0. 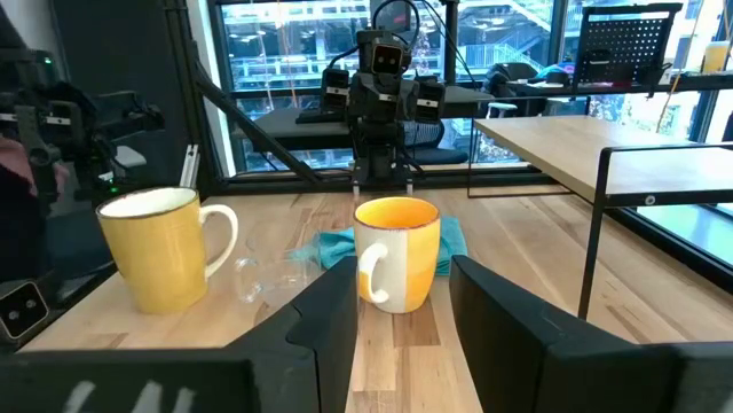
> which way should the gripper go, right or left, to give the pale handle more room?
right
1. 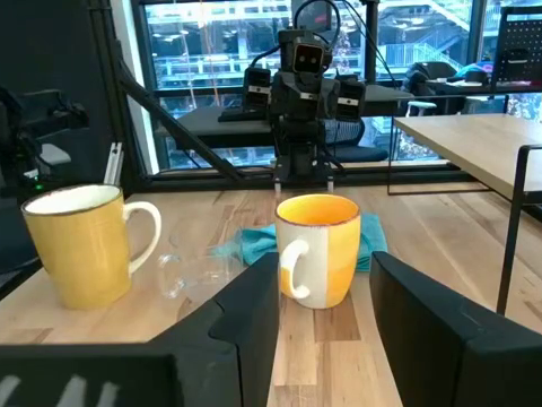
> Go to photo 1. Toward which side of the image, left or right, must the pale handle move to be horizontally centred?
right
